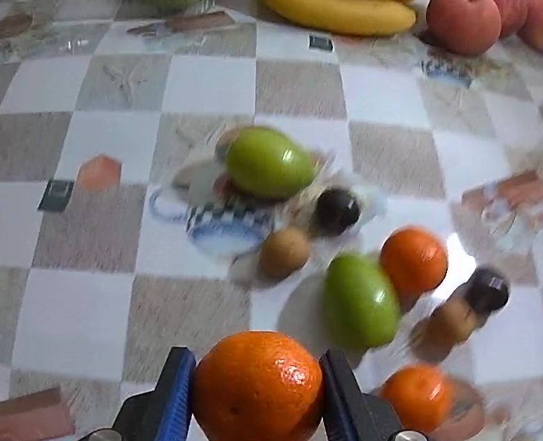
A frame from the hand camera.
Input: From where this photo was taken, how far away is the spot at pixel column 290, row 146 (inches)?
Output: 10 in
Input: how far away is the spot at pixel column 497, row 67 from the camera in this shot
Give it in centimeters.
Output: 37 cm
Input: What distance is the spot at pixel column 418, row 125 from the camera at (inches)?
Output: 12 in
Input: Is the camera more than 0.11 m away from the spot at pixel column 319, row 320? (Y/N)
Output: Y
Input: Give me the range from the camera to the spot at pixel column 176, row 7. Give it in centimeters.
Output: 35 cm
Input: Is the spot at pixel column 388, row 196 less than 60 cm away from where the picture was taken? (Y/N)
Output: Y
